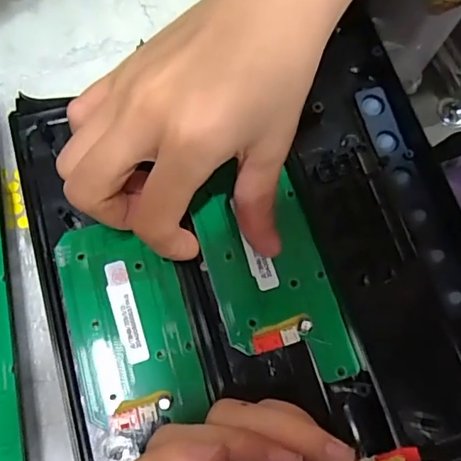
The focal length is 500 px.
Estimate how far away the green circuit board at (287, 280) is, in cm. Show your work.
Endpoints: (224, 166), (355, 377)
Physical size: about 12.1 cm
Size in the image = sqrt((355 - 224)^2 + (377 - 166)^2) = 248 px
Distance = focal length * physical size / size in the image = 500 * 12.1 / 248 = 24.4 cm
